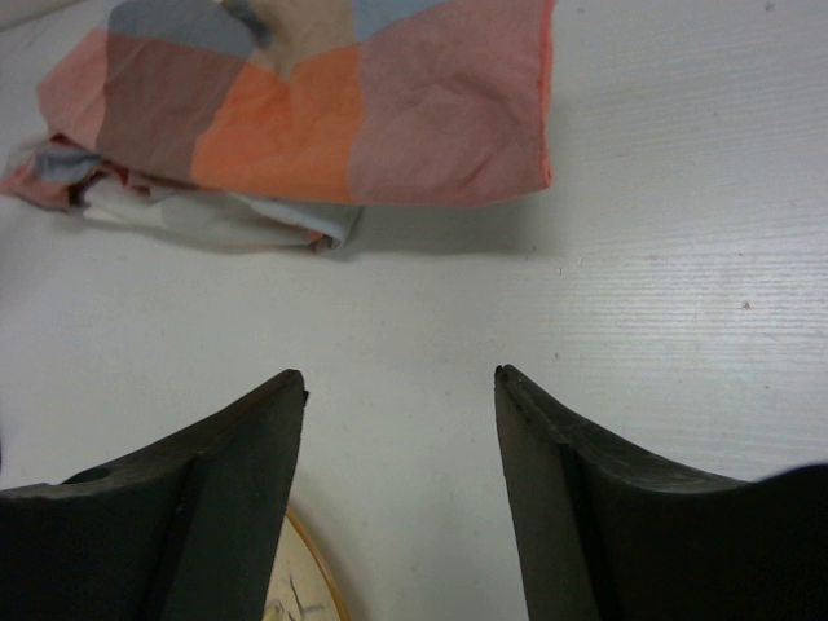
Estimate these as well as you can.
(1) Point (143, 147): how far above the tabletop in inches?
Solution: About 2.4 inches.
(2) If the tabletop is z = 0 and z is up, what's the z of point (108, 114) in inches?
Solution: About 2.5 inches.
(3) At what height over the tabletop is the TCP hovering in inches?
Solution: About 4.8 inches.
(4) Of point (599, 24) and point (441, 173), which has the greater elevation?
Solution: Point (441, 173).
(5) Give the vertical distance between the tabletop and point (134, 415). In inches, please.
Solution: About 0.0 inches.
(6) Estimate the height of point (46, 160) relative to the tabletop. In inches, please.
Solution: About 1.7 inches.
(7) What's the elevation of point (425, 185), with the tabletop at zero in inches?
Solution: About 2.2 inches.
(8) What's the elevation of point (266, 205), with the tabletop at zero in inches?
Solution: About 1.9 inches.
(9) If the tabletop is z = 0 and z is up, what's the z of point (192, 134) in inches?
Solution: About 2.4 inches.
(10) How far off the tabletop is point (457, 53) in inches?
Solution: About 3.0 inches.
